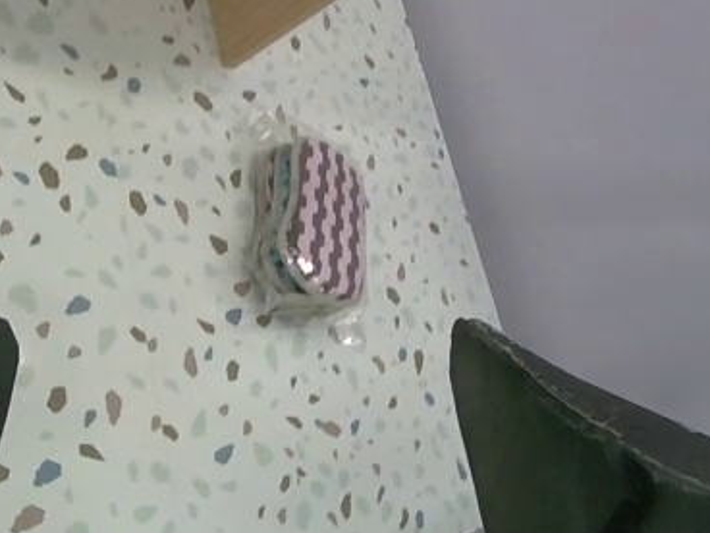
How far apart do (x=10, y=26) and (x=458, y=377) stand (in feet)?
1.50

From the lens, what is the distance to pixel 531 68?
0.90 metres

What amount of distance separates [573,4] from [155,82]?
1.718 ft

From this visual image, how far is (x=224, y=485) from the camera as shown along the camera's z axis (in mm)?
515

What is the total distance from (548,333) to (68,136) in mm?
606

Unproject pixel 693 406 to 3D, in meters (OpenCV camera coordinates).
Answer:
(0.342, 0.141, 0.818)

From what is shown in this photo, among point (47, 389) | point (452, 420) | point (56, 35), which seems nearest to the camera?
point (47, 389)

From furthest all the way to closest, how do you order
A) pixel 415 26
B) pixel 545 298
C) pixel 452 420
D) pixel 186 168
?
pixel 415 26 → pixel 545 298 → pixel 452 420 → pixel 186 168

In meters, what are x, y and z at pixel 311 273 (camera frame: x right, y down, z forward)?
(-0.034, 0.004, 0.567)

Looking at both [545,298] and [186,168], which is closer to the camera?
[186,168]

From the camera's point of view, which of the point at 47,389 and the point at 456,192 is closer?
the point at 47,389

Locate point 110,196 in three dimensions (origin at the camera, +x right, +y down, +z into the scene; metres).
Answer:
(-0.170, -0.049, 0.508)

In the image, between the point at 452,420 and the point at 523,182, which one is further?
the point at 523,182

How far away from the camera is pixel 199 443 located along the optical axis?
1.670ft

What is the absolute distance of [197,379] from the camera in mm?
523

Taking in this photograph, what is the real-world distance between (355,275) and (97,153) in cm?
22.2

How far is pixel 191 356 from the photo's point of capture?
0.53 meters

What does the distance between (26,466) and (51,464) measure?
1.5cm

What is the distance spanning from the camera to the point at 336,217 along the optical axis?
60.9cm

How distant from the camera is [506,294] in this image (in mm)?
931

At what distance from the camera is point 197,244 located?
0.56 meters

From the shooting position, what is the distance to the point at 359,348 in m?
0.68

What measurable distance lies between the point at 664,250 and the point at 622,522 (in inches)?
31.44
